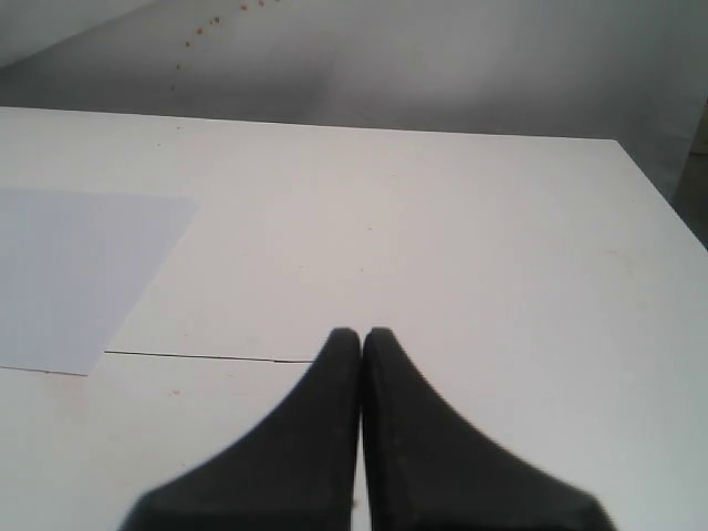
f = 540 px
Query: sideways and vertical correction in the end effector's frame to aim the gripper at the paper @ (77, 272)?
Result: left: 8.1 inches / down: 3.6 inches
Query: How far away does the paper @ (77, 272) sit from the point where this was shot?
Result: 16.4 inches
